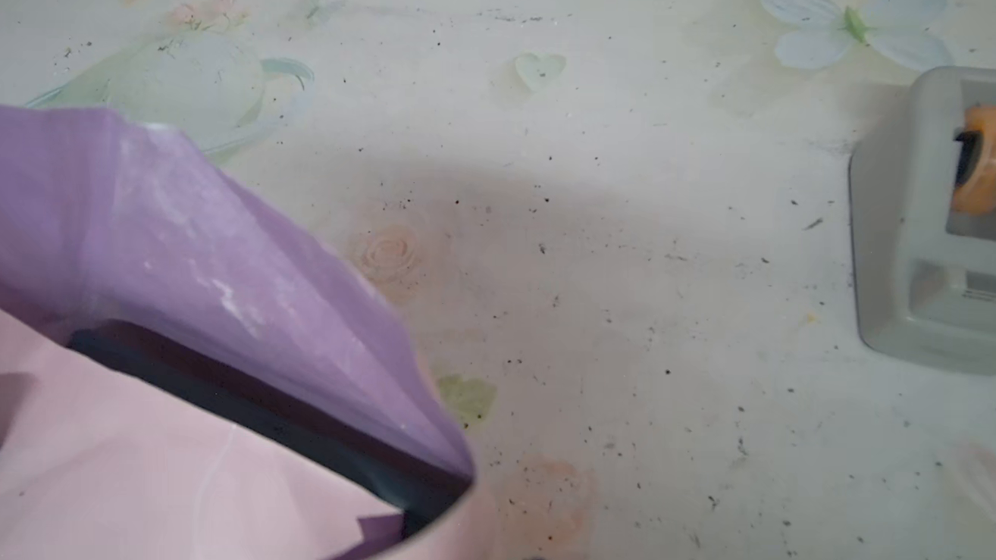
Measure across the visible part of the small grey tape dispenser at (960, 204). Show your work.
Actual size ≈ 12.2 cm
Edge pixels: (955, 370), (965, 68)
Size in pixels = √((965 − 955)² + (370 − 68)²) = 302 px
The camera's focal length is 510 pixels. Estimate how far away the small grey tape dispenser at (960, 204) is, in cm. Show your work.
Depth = focal length × actual size / size in pixels = 510 × 12.2 / 302 = 20.6 cm
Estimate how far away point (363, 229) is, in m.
0.303
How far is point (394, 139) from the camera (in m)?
0.332
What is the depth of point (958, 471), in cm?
20.0
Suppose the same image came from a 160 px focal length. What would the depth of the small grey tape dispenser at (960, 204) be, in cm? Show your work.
Depth = focal length × actual size / size in pixels = 160 × 12.2 / 302 = 6.5 cm
